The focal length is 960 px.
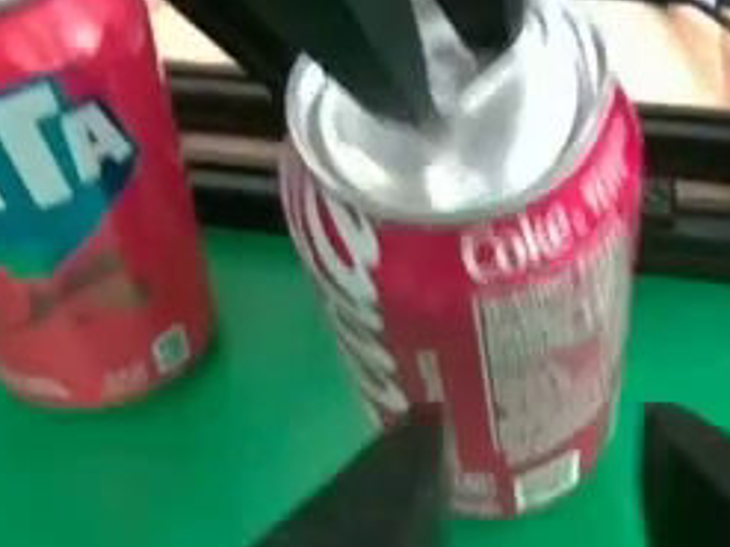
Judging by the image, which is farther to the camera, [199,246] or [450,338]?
[199,246]

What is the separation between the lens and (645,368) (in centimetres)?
27.3

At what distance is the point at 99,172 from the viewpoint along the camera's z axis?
22.4 cm

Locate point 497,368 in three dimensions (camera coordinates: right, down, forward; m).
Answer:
(0.024, 0.017, 0.168)

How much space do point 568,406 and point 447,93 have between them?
7.0 centimetres

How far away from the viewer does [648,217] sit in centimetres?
28.7

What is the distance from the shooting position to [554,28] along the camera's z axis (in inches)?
6.25

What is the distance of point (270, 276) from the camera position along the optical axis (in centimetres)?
31.4

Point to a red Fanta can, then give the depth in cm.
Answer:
(39,178), 21.7 cm

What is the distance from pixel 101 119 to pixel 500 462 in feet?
0.371

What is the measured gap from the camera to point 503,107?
0.150 meters

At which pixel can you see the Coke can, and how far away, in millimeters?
(509, 297), 154 millimeters

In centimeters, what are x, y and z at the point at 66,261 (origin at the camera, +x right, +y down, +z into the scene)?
(-6.9, -0.3, 23.4)

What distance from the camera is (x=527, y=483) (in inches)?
8.07

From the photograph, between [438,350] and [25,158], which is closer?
[438,350]

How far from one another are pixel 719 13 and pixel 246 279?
236 millimetres

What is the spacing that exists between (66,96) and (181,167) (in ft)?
0.159

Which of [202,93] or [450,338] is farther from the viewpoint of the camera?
[202,93]

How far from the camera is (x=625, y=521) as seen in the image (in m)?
0.236
